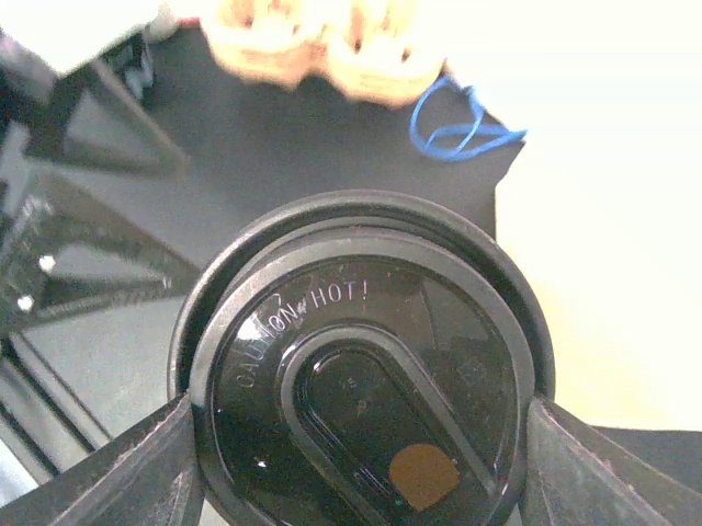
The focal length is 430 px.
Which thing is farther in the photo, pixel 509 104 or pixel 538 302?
pixel 509 104

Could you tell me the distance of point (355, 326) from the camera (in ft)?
0.293

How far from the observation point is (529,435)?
0.296ft

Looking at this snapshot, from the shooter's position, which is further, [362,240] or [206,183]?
[206,183]

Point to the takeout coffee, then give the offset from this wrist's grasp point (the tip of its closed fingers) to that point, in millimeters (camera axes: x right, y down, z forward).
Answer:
[362, 395], offset (1, -5, -4)

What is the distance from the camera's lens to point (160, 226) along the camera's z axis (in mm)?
391

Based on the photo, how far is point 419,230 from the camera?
0.327 ft

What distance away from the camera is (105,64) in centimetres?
34.1

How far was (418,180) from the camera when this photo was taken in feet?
1.367

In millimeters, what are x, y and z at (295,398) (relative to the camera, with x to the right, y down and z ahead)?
(-11, 28, 91)

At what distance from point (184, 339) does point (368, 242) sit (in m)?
0.049

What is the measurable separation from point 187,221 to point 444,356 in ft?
1.152

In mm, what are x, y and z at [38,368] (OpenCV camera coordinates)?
(-257, 87, 354)

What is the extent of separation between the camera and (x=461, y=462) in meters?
0.092

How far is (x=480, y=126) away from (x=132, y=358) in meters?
0.393

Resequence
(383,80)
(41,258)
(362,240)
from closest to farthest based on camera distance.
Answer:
(362,240), (41,258), (383,80)

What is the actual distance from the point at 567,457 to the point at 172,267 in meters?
0.155

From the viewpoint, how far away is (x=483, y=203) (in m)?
0.414
